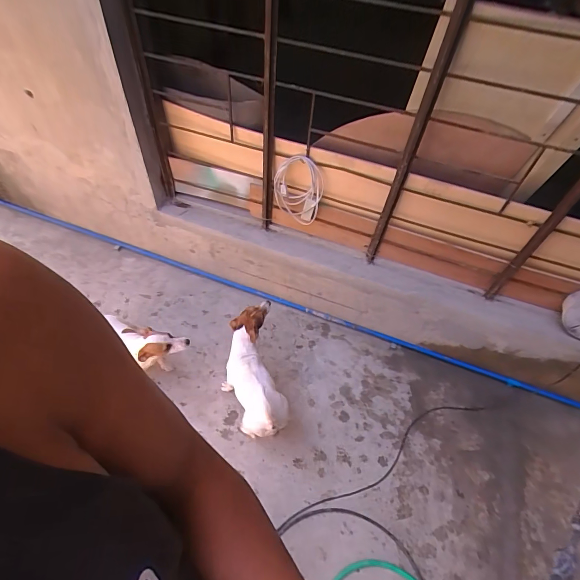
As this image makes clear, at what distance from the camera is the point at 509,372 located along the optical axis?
154.8 centimetres

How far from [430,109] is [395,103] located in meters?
0.119

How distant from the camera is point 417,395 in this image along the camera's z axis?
1.602m

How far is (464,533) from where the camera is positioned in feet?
4.180

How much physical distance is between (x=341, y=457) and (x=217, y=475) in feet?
3.977

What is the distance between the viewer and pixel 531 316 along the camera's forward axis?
4.592ft

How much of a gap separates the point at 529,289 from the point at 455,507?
887 millimetres

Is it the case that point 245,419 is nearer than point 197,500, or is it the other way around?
point 197,500

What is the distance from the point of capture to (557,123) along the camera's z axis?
100.7 cm

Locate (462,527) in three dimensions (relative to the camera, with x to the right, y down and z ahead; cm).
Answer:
(64.1, 88.0, 128.6)

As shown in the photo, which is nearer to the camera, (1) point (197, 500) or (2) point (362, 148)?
(1) point (197, 500)

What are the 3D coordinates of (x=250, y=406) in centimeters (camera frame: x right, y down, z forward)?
(-15.1, 44.0, 130.9)

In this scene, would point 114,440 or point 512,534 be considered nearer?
point 114,440

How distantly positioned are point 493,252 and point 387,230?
1.308 feet

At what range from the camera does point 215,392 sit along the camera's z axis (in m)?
1.551

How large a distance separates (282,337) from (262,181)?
761 millimetres

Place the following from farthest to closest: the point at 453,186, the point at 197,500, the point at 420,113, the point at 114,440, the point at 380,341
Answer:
the point at 380,341, the point at 453,186, the point at 420,113, the point at 197,500, the point at 114,440

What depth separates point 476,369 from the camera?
5.363 ft

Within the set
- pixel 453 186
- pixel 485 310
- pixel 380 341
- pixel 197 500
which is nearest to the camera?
pixel 197 500

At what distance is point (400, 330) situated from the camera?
169.0cm

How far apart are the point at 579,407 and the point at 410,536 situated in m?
0.958

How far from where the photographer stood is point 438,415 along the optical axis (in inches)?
60.63

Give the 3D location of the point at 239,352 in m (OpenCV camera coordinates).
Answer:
(-0.204, 0.252, 1.397)
